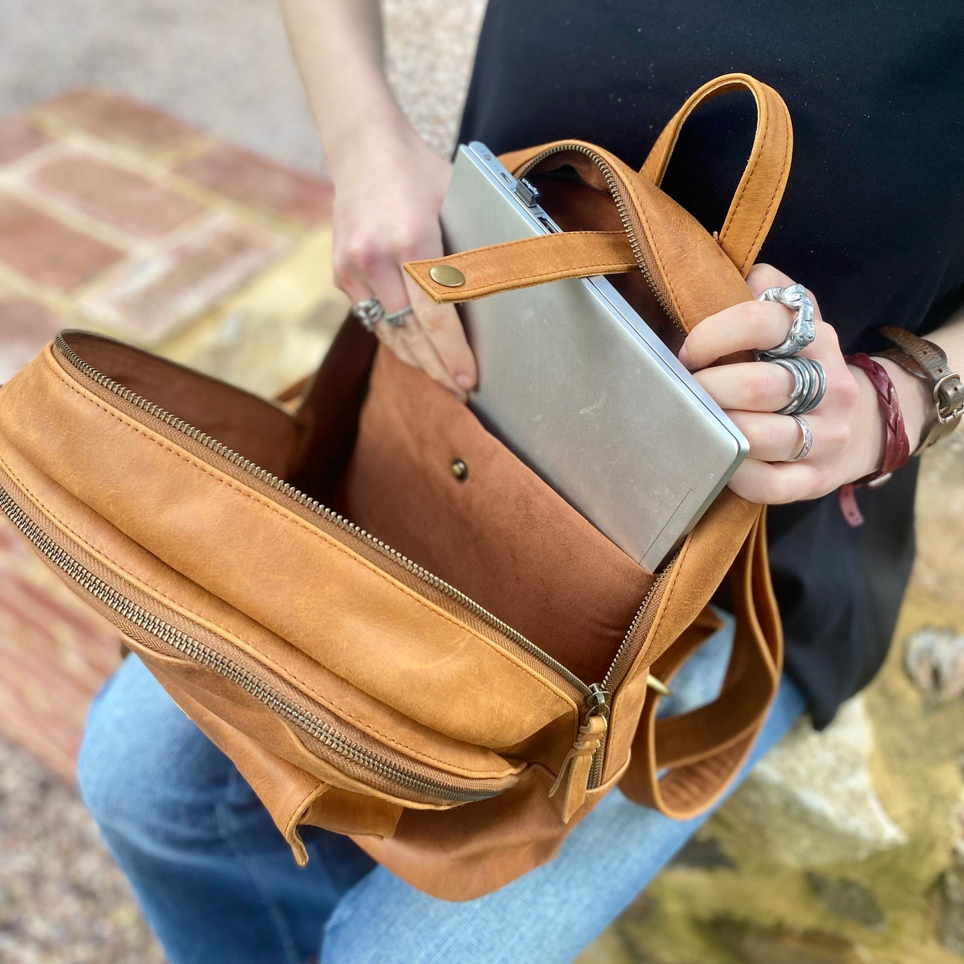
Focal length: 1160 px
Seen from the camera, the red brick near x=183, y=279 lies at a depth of 0.991m.
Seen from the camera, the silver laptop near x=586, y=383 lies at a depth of 0.413m.
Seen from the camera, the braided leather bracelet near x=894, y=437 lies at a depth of 0.440m.
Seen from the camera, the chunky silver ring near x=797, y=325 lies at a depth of 0.384m.
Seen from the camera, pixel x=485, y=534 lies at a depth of 0.471m.
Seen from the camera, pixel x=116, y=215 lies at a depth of 1.059m.
